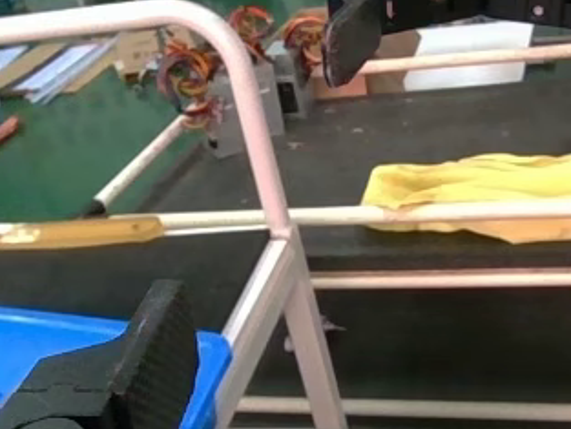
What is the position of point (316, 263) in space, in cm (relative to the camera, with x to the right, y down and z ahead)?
(5.0, 7.5, 120.0)

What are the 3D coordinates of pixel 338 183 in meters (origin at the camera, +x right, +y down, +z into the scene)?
(0.094, -0.052, 1.363)

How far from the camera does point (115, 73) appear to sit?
459.1cm

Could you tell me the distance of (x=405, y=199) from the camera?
3.943ft

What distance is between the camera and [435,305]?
159.3cm

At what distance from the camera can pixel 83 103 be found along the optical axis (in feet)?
14.09

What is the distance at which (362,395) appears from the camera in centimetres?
137.0

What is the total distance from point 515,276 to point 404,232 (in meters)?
0.19

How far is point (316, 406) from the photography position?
3.065ft

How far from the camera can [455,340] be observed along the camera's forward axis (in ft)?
4.92

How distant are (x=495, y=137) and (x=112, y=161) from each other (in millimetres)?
2456

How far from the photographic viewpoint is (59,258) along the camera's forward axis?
0.85m

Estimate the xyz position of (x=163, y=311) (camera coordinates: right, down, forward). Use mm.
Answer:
(-21, 17, 144)

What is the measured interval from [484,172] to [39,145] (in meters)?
3.02

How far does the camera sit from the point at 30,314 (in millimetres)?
607

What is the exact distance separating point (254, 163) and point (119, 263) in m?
0.17
